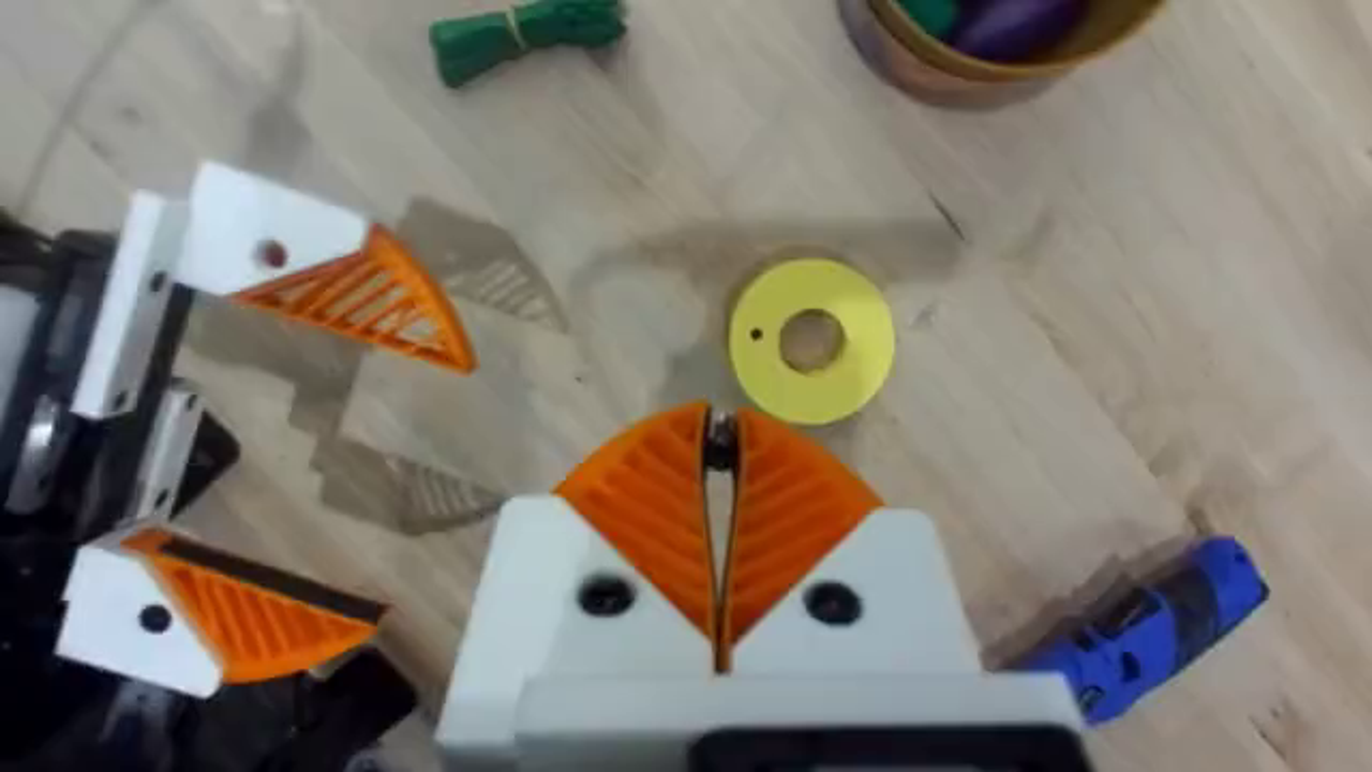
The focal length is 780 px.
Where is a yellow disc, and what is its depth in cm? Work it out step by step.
Position in the image: (811, 397)
Edge pixels: (729, 342), (892, 342)
Apparent size = 892 - 729 = 163 px
Actual size ≈ 8.7 cm
Distance from the camera = focal length × actual size / apparent size = 780 × 8.7 / 163 = 41.6 cm
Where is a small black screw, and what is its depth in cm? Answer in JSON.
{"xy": [830, 599], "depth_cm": 13.7}
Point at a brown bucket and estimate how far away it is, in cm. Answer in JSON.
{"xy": [946, 65], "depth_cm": 35.1}
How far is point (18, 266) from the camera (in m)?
0.227
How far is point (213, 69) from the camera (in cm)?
39.2
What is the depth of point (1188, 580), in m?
0.433
